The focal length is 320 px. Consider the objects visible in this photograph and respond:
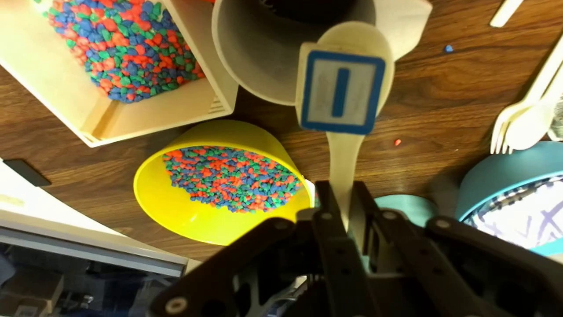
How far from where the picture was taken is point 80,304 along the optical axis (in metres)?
2.624

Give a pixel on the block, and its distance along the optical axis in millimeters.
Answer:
(341, 92), 124 millimeters

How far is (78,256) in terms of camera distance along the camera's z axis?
100.8 centimetres

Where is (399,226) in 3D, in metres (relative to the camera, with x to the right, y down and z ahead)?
(0.043, 0.024, 0.119)

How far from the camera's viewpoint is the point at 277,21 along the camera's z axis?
220 millimetres

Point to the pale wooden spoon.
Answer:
(344, 151)

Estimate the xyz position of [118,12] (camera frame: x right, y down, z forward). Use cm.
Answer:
(-12.3, -11.0, 24.1)

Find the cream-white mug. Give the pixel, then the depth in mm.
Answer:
(259, 62), 189 mm

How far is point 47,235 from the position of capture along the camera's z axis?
2.947ft

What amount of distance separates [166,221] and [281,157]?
16.5 cm

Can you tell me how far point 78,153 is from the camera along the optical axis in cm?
37.2

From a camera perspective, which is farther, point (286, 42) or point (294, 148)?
point (294, 148)

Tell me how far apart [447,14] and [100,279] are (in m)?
3.137

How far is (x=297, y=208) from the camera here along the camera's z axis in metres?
0.351

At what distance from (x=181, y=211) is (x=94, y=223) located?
1.960 feet

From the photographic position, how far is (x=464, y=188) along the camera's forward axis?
357mm

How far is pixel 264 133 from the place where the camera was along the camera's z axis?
314mm

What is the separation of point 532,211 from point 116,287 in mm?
3026

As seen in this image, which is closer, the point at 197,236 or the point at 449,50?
the point at 449,50

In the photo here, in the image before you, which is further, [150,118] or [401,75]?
[401,75]
